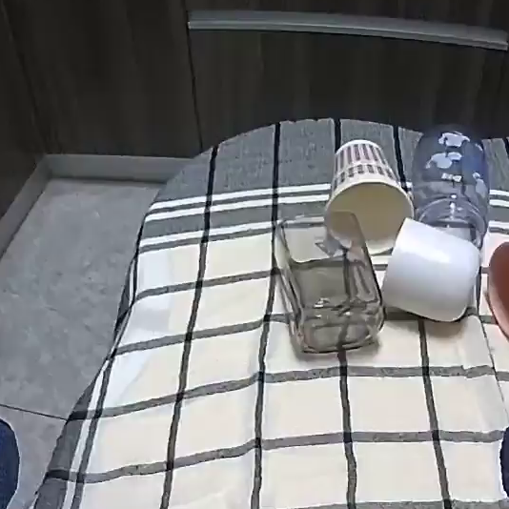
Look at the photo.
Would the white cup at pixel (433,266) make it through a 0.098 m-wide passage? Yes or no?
Yes
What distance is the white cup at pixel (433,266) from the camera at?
0.412 m
